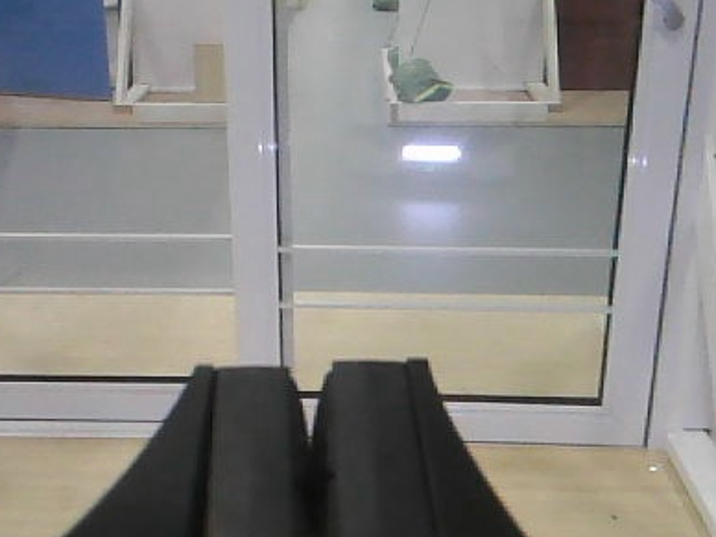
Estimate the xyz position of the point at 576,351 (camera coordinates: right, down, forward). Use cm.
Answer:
(37.9, 14.3, 164.6)

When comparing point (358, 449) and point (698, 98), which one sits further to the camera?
point (698, 98)

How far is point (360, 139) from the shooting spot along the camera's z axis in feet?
4.841

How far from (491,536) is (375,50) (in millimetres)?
1377

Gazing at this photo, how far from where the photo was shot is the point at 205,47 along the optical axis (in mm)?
1424

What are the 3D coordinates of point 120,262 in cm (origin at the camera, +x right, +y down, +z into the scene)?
(-41.9, -0.9, 160.2)

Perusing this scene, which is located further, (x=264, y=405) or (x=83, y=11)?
(x=83, y=11)

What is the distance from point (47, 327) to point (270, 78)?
63.9 centimetres

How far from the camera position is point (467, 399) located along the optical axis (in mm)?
1673

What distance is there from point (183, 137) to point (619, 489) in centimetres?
92.9

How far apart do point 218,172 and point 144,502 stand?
1.457 metres

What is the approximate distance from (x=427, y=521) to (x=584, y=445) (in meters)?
1.683

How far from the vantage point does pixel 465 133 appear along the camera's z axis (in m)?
1.471

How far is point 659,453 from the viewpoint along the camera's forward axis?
168.7 cm

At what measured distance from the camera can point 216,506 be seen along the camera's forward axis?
0.297 ft

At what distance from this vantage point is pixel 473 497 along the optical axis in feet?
0.300

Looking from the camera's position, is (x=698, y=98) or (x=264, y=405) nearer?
(x=264, y=405)

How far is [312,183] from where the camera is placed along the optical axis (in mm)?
1507

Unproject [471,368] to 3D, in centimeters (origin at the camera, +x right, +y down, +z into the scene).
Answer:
(19.9, 17.5, 165.8)

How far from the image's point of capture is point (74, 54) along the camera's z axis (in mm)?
1437

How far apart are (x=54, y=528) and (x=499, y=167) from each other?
909 millimetres
